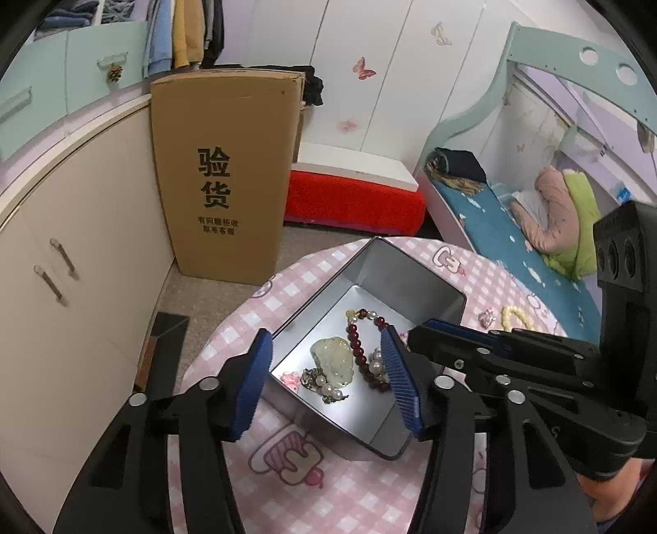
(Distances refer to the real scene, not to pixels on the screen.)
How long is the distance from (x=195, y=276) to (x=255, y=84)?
851mm

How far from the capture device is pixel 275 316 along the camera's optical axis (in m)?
0.216

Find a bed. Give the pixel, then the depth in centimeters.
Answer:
[513,230], 113.5 centimeters

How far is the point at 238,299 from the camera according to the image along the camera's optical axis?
1037 millimetres

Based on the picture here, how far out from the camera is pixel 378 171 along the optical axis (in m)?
1.213

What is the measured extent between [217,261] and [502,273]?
3.188 feet

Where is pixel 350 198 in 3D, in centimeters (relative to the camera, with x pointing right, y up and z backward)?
(12.6, 36.9, -119.9)

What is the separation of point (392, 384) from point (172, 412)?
0.087 metres

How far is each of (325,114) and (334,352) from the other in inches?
53.77

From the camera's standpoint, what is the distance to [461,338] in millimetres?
120

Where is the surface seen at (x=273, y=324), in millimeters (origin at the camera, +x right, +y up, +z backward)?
(-44, -43, -211)

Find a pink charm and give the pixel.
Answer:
[290, 380]

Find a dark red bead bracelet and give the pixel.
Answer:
(359, 351)

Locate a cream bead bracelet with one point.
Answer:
(515, 318)

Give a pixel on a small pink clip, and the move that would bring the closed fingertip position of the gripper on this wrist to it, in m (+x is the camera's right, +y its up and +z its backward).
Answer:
(489, 316), offset (0.204, -0.018, -0.133)

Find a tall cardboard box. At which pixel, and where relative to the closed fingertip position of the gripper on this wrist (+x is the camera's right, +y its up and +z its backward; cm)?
[226,173], offset (-30.1, 34.4, -56.6)

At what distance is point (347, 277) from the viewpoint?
0.206 metres

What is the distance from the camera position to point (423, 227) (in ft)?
4.867

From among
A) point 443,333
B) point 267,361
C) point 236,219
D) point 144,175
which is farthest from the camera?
point 236,219

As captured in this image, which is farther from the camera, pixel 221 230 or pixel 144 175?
pixel 221 230

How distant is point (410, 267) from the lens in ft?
0.674

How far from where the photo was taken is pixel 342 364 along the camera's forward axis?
0.189m

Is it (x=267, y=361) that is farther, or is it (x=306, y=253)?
(x=306, y=253)
